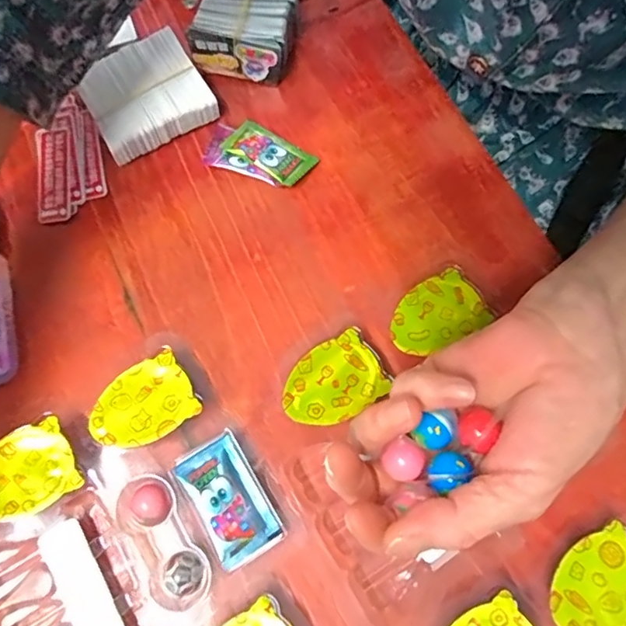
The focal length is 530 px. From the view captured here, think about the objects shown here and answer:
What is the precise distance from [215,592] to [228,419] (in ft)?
0.264

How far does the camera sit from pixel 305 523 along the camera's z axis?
0.260 m

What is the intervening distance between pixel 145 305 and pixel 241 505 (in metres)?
0.123

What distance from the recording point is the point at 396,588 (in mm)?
254

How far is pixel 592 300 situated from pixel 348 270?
0.433ft

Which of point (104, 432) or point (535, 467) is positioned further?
point (104, 432)

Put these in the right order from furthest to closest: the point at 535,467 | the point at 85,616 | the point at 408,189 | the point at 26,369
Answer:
the point at 408,189 > the point at 26,369 > the point at 85,616 > the point at 535,467

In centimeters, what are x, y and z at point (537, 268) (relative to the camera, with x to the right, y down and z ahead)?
(13.3, -2.7, 31.3)

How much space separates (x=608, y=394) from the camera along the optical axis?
0.193 m

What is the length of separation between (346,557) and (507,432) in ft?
0.368

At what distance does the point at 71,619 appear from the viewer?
0.245 m

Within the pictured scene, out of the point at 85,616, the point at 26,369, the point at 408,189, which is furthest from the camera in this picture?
the point at 408,189

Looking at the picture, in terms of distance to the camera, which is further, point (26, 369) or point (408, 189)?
point (408, 189)

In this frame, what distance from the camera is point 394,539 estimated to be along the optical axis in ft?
0.628

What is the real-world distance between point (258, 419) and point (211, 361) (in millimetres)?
41

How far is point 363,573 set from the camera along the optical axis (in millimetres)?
256

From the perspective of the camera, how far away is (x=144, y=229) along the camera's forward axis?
1.024 feet

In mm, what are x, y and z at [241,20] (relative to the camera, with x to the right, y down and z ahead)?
(-44, -179, 317)

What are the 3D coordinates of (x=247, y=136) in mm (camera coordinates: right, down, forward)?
(-41, -109, 323)

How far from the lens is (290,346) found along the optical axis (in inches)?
11.46

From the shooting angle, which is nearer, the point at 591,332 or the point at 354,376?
the point at 591,332

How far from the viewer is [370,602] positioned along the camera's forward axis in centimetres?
25.2

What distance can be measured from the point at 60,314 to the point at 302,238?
14.5cm
